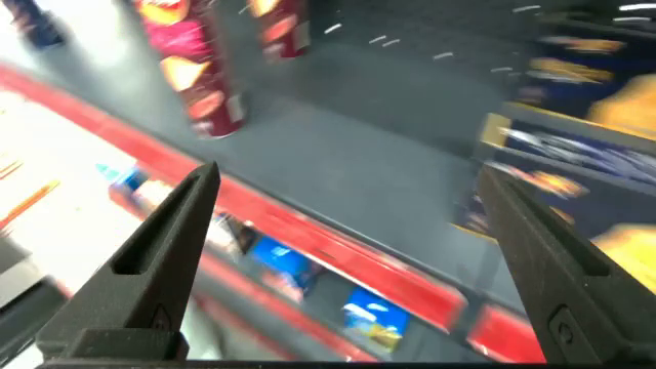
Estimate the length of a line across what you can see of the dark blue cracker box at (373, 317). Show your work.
Real size ~ 9.7 cm
Opposite edges: (346, 303), (403, 334)
Apparent size = sqrt((403 - 346)**2 + (334 - 303)**2) = 65 px
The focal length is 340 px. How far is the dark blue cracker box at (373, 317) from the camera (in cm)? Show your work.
Distance = focal length * real size / apparent size = 340 * 9.7 / 65 = 50.7 cm
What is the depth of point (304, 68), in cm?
47.0
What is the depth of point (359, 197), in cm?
33.0
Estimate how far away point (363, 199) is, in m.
0.328
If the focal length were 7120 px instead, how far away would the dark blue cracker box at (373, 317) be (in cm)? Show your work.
Distance = focal length * real size / apparent size = 7120 * 9.7 / 65 = 1062.5 cm
